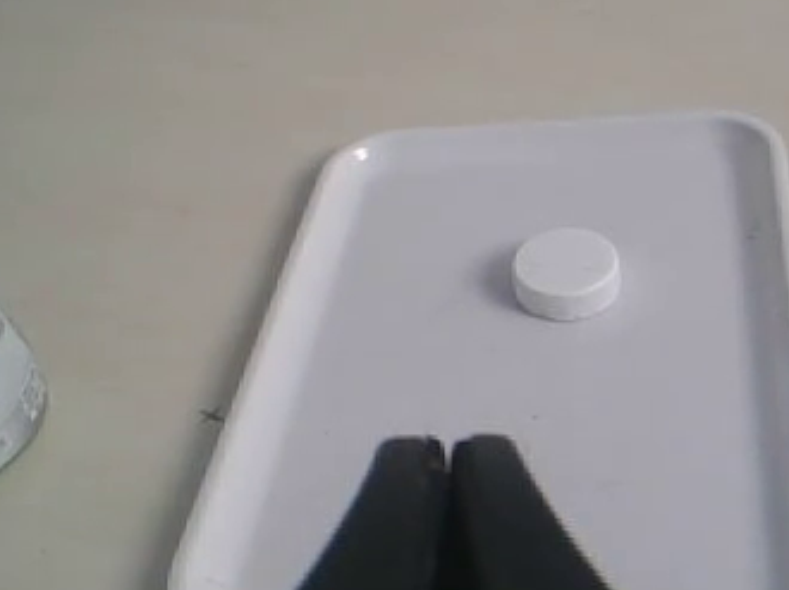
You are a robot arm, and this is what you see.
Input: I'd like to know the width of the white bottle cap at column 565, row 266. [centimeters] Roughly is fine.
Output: I'd put it at 4 centimeters.
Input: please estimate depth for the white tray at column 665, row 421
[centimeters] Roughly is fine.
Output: 39 centimeters or so.
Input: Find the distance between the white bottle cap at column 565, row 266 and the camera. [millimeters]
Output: It's roughly 438 millimeters from the lens.
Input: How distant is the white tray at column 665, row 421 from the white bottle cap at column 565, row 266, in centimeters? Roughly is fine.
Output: Close to 7 centimeters.
